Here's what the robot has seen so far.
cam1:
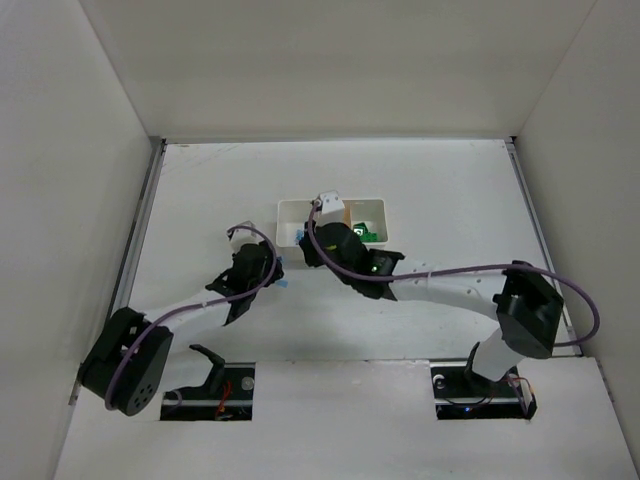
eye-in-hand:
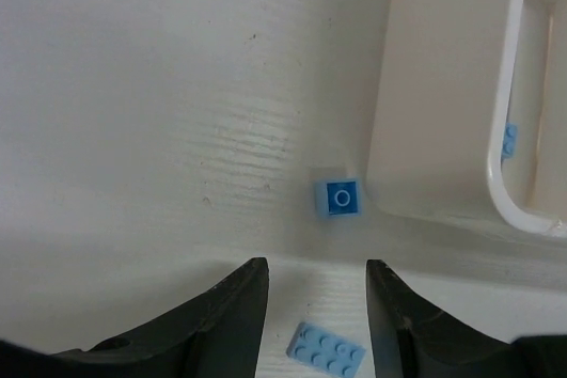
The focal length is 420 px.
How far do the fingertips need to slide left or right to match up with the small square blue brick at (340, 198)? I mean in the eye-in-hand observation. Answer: 7 millimetres right
